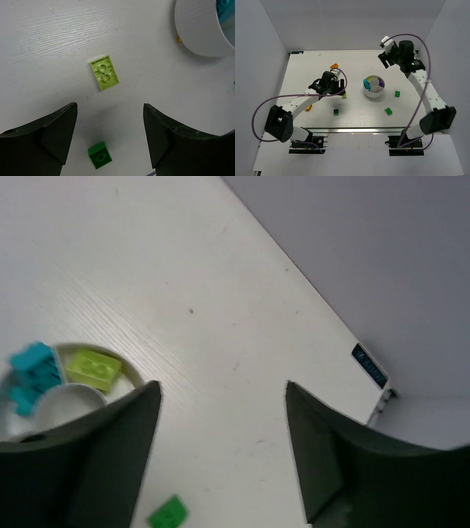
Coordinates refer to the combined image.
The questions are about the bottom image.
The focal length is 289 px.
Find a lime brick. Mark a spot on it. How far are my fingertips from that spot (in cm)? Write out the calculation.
Where the fingertips would meet: at (222, 388), depth ≈ 14.9 cm
Lime brick: at (93, 368), depth ≈ 30.3 cm
Forward = object depth - fingertip depth = 30.3 - 14.9 = 15.4 cm
Right of the fingertips ≈ -14.3 cm
Down from the fingertips ≈ -0.4 cm
Straight-line distance = sqrt(forward^2 + right^2 + down^2) = sqrt(15.4^2 + (-14.3)^2 + (-0.4)^2) = 21.0 cm
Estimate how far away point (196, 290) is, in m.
0.451
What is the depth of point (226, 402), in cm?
44.7
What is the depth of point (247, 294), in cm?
48.7
